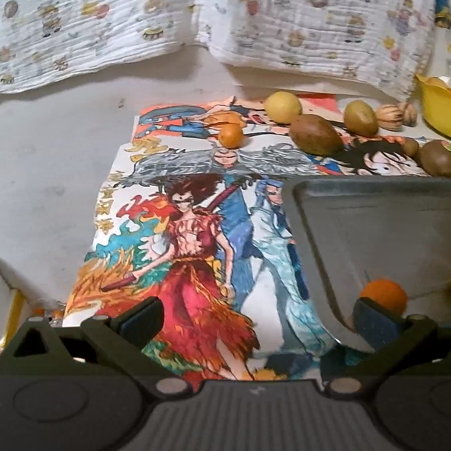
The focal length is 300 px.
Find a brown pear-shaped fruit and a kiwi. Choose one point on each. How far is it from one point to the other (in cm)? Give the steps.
Brown pear-shaped fruit: at (436, 160), depth ≈ 35.0 cm
Kiwi: at (312, 133), depth ≈ 36.3 cm
Gap across the image ≈ 18.0 cm
Depth gap = 36.3 - 35.0 = 1.3 cm
Distance = √(gap across the image² + depth gap²) = √(18.0² + 1.3²) = 18.0 cm
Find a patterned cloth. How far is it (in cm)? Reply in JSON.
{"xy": [45, 17], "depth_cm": 31.4}
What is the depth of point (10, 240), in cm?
59.3
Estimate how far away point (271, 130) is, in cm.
45.2
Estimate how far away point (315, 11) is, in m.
0.414
